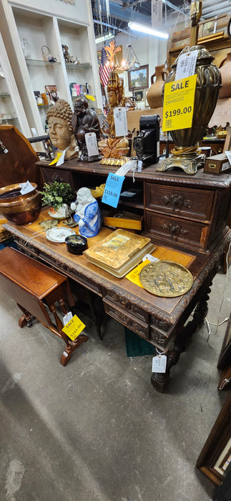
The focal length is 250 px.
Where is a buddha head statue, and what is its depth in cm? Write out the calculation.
Position in the image: (60, 124)
Edge pixels: (59, 99), (62, 150)
Size in the image = √((62 − 59)² + (150 − 99)²) = 51 px
Physical size ≈ 27.9 cm
Distance from the camera = focal length × physical size / size in the image = 250 × 27.9 / 51 = 136.8 cm
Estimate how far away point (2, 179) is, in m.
1.603
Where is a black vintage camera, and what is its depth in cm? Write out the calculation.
Position in the image: (148, 139)
Edge pixels: (146, 163), (149, 114)
Size in the image = √((149 − 146)² + (163 − 114)²) = 49 px
Physical size ≈ 21.0 cm
Distance from the camera = focal length × physical size / size in the image = 250 × 21.0 / 49 = 107.1 cm
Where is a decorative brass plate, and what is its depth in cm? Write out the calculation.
Position in the image: (166, 278)
Edge pixels: (139, 275), (192, 282)
Size in the image = √((192 − 139)² + (282 − 275)²) = 53 px
Physical size ≈ 20.7 cm
Distance from the camera = focal length × physical size / size in the image = 250 × 20.7 / 53 = 97.6 cm
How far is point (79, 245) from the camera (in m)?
1.163
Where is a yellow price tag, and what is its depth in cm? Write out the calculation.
Position in the image: (179, 104)
Edge pixels: (172, 129), (185, 78)
Size in the image = √((185 − 172)² + (129 − 78)²) = 53 px
Physical size ≈ 19.0 cm
Distance from the camera = focal length × physical size / size in the image = 250 × 19.0 / 53 = 89.6 cm
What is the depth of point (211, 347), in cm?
149.9
